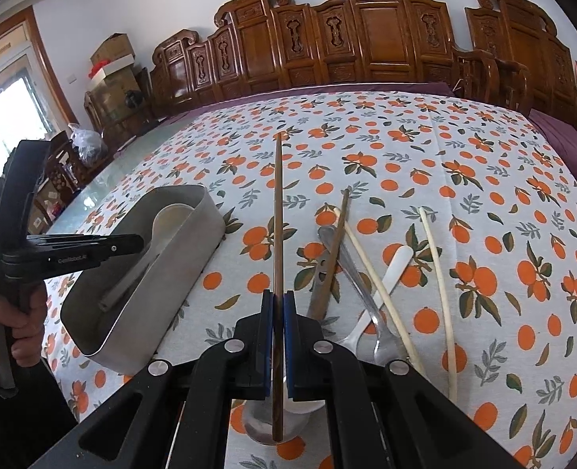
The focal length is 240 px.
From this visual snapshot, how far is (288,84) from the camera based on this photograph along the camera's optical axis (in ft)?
3.847

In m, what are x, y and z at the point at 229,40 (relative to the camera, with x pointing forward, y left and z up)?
(1.122, 0.347, 1.200)

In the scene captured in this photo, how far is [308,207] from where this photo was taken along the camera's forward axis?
0.869ft

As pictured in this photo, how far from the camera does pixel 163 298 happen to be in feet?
0.625

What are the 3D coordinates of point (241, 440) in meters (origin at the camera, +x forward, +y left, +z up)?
(0.119, 0.030, -0.139)

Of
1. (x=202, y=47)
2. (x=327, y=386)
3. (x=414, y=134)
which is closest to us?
(x=327, y=386)

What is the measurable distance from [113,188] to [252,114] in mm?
422

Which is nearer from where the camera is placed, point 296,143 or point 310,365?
point 310,365

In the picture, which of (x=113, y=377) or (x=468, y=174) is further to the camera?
(x=468, y=174)

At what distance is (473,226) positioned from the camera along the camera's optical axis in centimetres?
18.9

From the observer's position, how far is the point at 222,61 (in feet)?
4.027

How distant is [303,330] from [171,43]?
2047 mm

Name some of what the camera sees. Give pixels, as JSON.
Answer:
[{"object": "dark wooden chopstick", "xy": [279, 217]}]

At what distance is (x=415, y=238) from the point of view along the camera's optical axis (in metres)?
0.201

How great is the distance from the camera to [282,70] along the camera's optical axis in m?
1.136

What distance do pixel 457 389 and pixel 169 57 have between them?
7.060 ft

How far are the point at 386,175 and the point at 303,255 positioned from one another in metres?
0.147

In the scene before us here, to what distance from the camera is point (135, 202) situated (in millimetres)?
408
